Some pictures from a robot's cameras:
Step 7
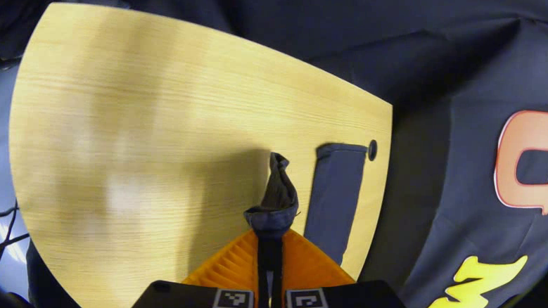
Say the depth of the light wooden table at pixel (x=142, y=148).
approximately 7.3 in
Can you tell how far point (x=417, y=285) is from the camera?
approximately 19.8 in
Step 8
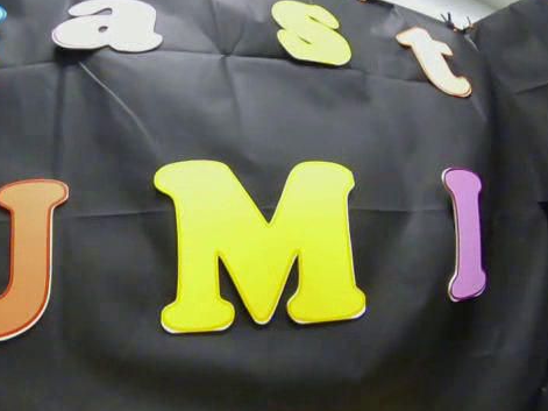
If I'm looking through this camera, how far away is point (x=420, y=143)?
approximately 28.9 in
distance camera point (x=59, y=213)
approximately 18.1 in
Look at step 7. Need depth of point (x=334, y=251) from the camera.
approximately 18.5 in
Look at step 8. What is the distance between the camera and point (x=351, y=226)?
approximately 24.2 in
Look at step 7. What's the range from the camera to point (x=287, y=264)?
approximately 3.9 in
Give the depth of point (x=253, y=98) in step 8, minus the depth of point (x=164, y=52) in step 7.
17.3 in
